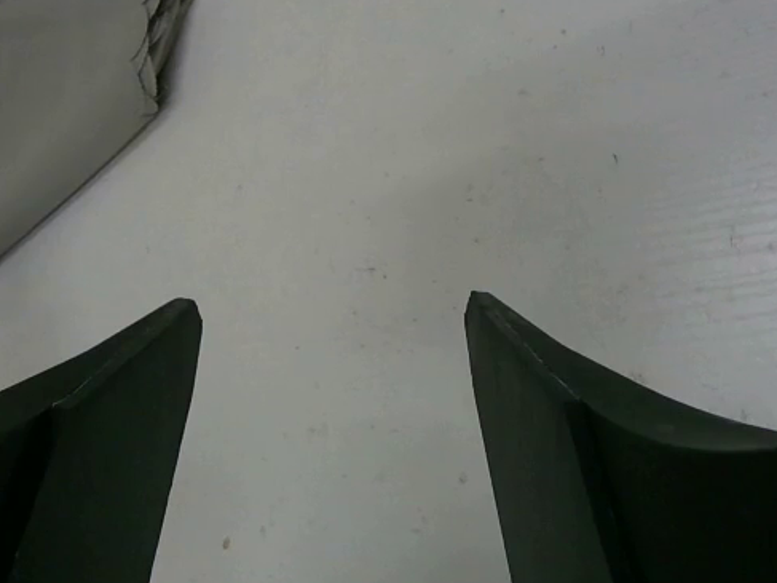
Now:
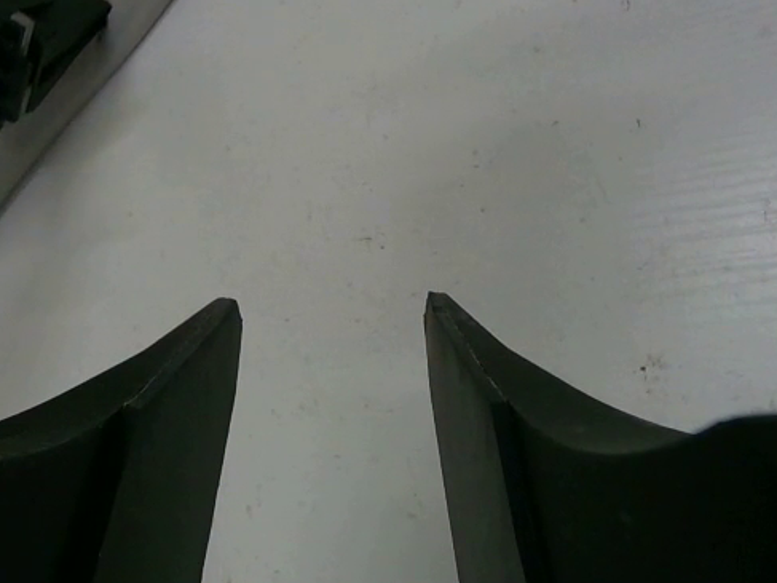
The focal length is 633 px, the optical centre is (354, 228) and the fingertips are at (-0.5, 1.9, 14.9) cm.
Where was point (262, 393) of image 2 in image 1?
[272, 417]
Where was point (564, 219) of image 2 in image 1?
[551, 247]
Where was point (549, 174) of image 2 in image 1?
[536, 206]
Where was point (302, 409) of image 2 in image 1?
[311, 432]
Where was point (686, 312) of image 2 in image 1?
[664, 330]
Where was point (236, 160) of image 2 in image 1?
[246, 199]
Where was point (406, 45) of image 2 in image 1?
[403, 90]
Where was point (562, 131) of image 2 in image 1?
[547, 167]
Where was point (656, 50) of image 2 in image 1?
[629, 91]
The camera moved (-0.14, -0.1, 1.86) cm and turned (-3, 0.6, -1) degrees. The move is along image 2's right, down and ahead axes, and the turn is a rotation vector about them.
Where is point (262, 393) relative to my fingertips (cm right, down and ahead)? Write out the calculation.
Same point in image 1: (272, 417)
Lens distortion: small
Corrected for the turn = (272, 417) rotated by (3, -0.6, 1) degrees = (263, 380)
Disparity in y = 380 - 393 = -13 px
Pixels from centre = 380 - 228 = 152 px
Depth = (focal length × move down - pixels from centre × move ahead) / disparity = (633 × (-0.1) - 152 × 1.86) / (-13) = (-63.3 - 282.72) / (-13) = -346.02 / (-13) = 26.6 cm
Right of the camera = (x - centre x) × depth / focal length = (262 - 354) × 26.6 / 633 = -3.9 cm
Down from the camera = (y - centre y) × depth / focal length = (393 - 228) × 26.6 / 633 = 6.9 cm
Offset = (right, down, depth) - fingertips = (-3.9, 6.9, 26.6) - (-0.5, 1.9, 14.9) = (-3.4, 5.0, 11.7) cm
Between the fingers? no
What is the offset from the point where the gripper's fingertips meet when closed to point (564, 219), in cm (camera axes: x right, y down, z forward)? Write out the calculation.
Same point in image 1: (551, 247)
Lens distortion: small
Corrected for the turn = (551, 247) rotated by (3, -0.6, 1) degrees = (544, 217)
Disparity in x = 544 - 564 = -20 px
Pixels from centre = 544 - 354 = 190 px
Depth = (focal length × move right - pixels from centre × move ahead) / disparity = (633 × (-0.14) - 190 × 1.86) / (-20) = (-88.62 - 353.4) / (-20) = -442.02 / (-20) = 22.1 cm
Right of the camera = (x - centre x) × depth / focal length = (564 - 354) × 22.1 / 633 = 7.3 cm
Down from the camera = (y - centre y) × depth / focal length = (219 - 228) × 22.1 / 633 = -0.3 cm
Offset = (right, down, depth) - fingertips = (7.3, -0.3, 22.1) - (-0.5, 1.9, 14.9) = (7.8, -2.2, 7.2) cm
Between the fingers? no
